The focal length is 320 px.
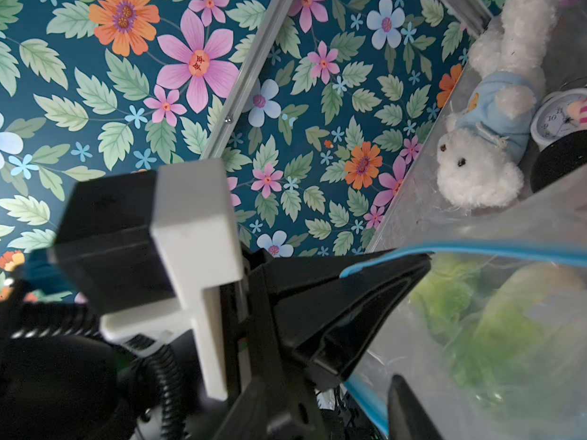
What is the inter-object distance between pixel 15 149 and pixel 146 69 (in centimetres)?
23.3

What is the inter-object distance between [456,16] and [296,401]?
2.507 feet

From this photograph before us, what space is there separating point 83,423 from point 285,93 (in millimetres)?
560

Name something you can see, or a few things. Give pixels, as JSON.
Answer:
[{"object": "blue zip strip", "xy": [559, 259]}]

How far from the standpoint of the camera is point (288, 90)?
0.606 meters

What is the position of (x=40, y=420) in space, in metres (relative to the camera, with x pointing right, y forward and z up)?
(-0.100, 0.137, -0.075)

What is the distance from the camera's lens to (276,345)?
13.9cm

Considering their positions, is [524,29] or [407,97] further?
[407,97]

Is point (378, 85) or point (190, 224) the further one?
point (378, 85)

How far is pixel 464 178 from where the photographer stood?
1.430ft

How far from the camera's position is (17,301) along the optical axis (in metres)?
0.103

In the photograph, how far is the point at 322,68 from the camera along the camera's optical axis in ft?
1.995

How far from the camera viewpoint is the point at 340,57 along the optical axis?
609 millimetres

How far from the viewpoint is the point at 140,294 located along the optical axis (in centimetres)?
9.7

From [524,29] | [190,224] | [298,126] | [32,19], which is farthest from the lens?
[298,126]

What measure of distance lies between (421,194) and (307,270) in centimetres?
52.7

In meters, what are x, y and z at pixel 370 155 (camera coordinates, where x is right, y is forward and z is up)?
(0.177, 0.698, 0.136)

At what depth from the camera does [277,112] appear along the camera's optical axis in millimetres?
615
